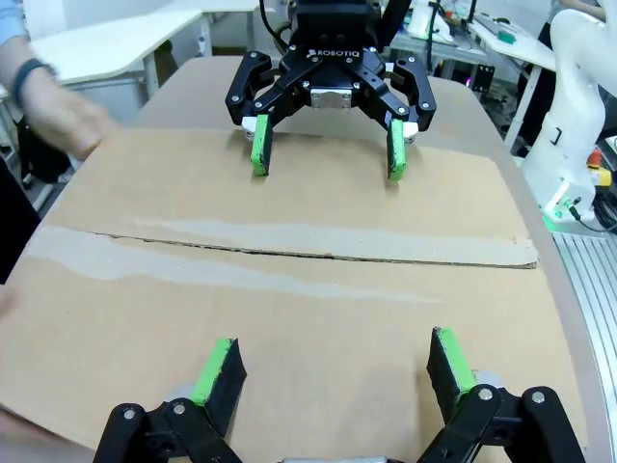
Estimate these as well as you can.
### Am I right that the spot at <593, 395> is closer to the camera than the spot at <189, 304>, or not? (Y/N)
N.

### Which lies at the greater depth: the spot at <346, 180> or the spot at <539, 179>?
spot at <539, 179>

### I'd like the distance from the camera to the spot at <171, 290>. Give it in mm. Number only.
178

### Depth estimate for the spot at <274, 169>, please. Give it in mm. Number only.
247

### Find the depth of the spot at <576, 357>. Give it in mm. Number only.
261

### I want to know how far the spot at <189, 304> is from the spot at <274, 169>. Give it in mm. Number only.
119

